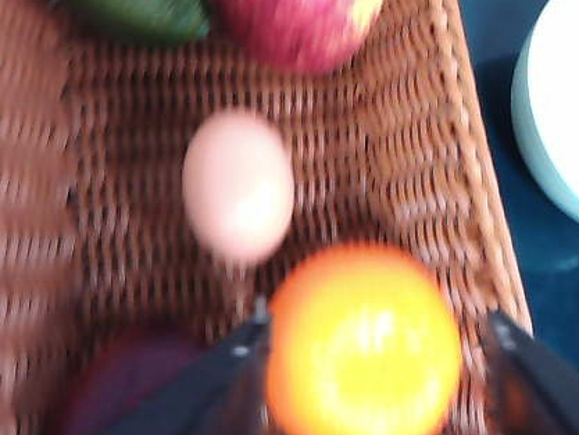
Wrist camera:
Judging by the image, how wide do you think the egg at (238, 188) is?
roughly 0.043m
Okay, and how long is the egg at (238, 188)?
roughly 0.061m
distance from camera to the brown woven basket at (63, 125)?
roughly 0.259m
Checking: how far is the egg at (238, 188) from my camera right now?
roughly 0.240m
